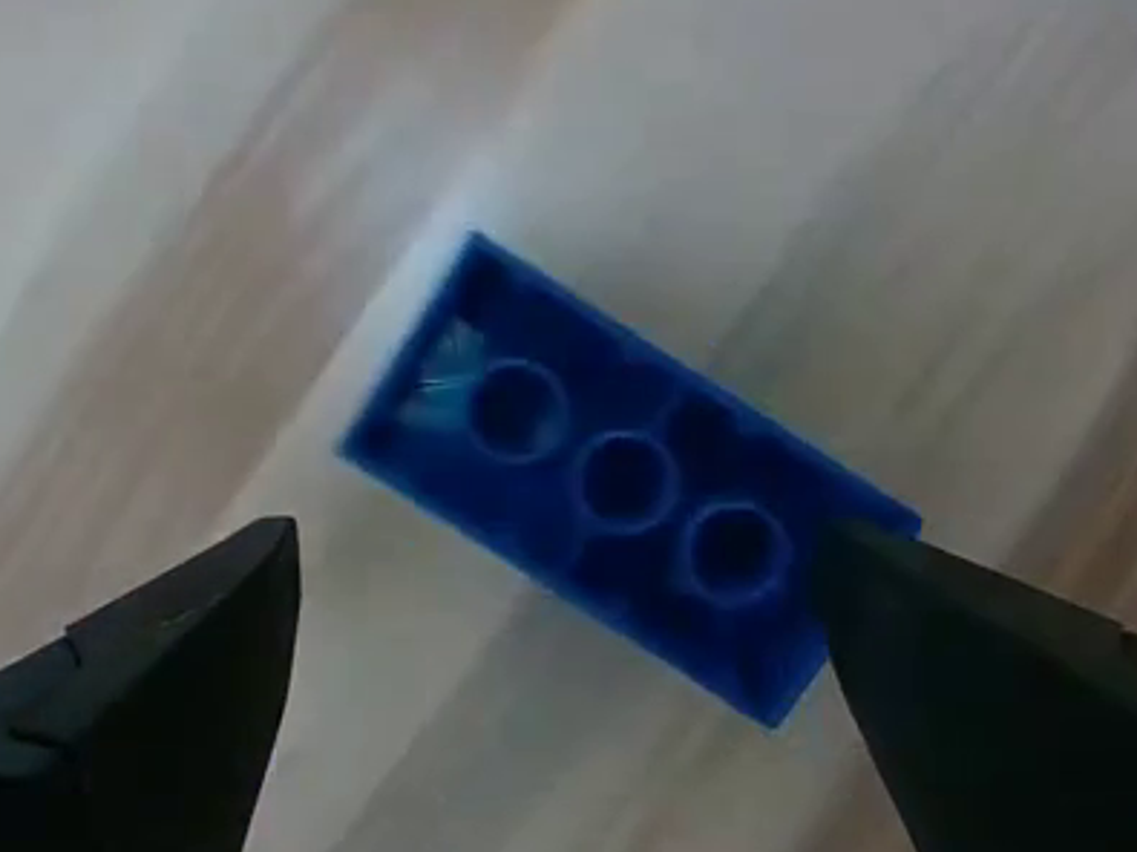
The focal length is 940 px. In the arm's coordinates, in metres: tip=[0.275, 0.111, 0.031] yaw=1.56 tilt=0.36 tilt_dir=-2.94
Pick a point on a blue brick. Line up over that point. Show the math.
Blue brick: at (620, 485)
Going straight down, the gripper lands at: (555, 554)
Error right in the picture ≈ 0.008 m
Error up in the picture ≈ 0.009 m
Picture right, in the arm's axes = (cos(yaw), sin(yaw)) = (cos(1.56), sin(1.56)) = (0.011, 1.000)
Picture up, in the arm's axes = (-sin(yaw), cos(yaw)) = (-1.000, 0.011)
Move = error right × picture right + error up × picture up = 0.008 × (0.011, 1.000) + 0.009 × (-1.000, 0.011) = (-0.009, 0.008) m
Goal = tip + move = (0.275, 0.111) + (-0.009, 0.008) = (0.266, 0.119) m
Length of the move = √((-0.009)² + 0.008²) = 0.012 m
Lined up to begin with (within 0.02 m)? 0.012 < 0.02, so yes
